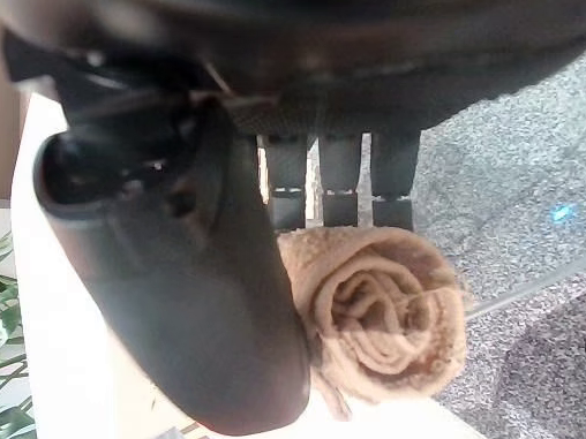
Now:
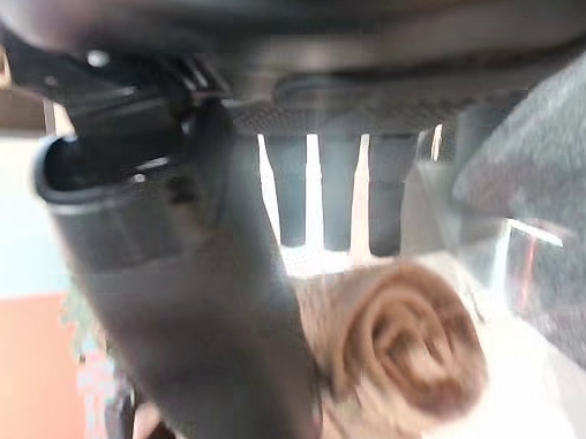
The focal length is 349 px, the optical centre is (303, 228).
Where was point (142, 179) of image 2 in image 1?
moved
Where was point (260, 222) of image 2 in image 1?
moved
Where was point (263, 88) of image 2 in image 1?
moved
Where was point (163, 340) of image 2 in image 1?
on the gripper
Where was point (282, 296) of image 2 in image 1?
moved
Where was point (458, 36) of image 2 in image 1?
on the gripper
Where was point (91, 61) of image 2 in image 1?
on the gripper
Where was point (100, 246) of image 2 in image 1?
on the gripper
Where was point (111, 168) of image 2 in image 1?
on the gripper
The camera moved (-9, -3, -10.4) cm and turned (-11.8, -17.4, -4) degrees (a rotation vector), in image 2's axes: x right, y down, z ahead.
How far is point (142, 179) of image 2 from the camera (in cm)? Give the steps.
Same point in image 1: it moved, so can't triangulate
Estimated depth ≈ 6.3 cm
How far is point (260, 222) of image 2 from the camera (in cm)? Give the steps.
Same point in image 1: it moved, so can't triangulate
Estimated depth ≈ 8.4 cm
